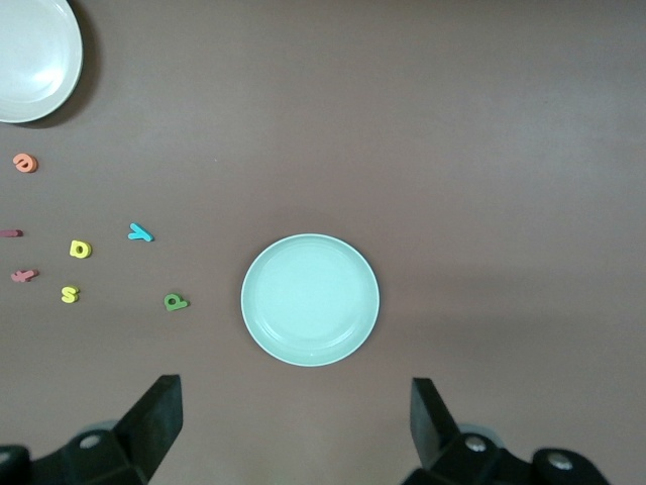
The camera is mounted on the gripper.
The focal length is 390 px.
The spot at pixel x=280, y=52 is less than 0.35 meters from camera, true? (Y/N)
N
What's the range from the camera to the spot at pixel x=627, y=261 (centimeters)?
Roughly 58.2 centimeters
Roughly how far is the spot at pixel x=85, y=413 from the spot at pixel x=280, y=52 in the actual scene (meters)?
Roughly 0.626 meters
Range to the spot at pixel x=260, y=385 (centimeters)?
Roughly 60.9 centimeters
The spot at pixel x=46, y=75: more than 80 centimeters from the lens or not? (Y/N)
N
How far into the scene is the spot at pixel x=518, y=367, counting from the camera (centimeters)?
Roughly 60.7 centimeters
